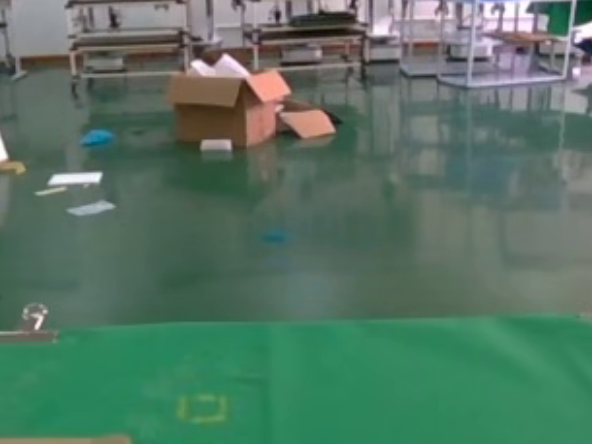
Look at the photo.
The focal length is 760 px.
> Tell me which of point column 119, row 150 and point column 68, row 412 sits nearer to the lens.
point column 68, row 412
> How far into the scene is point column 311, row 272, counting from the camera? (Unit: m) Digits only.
2.94
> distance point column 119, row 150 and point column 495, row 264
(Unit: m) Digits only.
2.43
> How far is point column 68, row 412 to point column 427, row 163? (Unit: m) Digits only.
3.77
